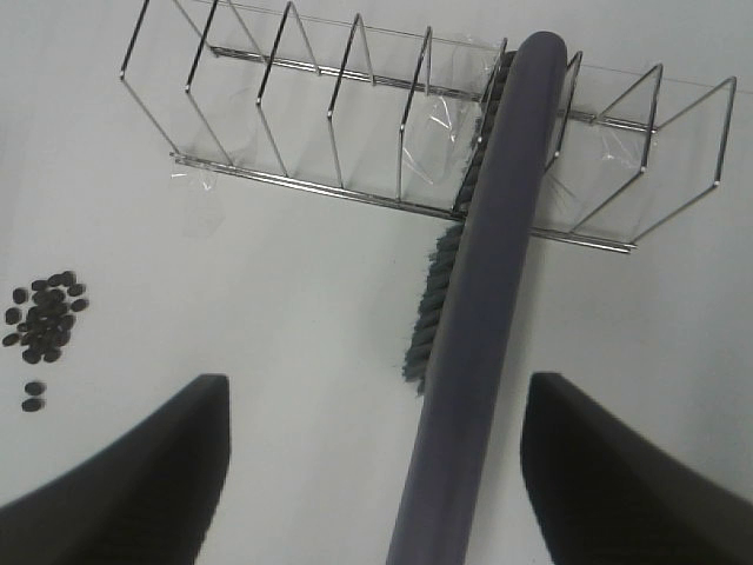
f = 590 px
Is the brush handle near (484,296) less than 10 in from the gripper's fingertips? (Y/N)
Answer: Y
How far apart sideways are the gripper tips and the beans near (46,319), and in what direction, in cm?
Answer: Just about 20.6 cm left.
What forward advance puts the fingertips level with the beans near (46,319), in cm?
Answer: Estimated 24.4 cm.
